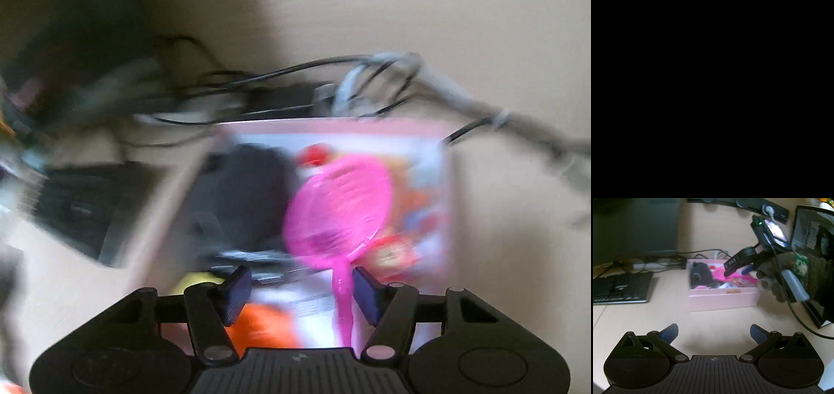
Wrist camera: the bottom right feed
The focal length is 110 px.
[request] Check if pixel 699,246 is closer to camera than the bare table at 637,318.
[reply] nope
[request] How far does the camera sit from the keyboard at 620,288, in m?
[reply] ~0.271 m
[request] What's the range from the camera to the pink box at 722,300, in m?
[reply] ~0.282 m
[request] please estimate depth for pixel 630,263
Measure in m.
[reply] ~0.439 m
[request] Could you check which is nearer to the camera, pixel 699,338 or pixel 672,208?
[reply] pixel 699,338
[request] For this image, is pixel 679,222 less than 0.2 m away from the camera?
[reply] nope
[request] What depth would a depth sensor at the camera report for pixel 672,215, in m?
[reply] ~0.284 m
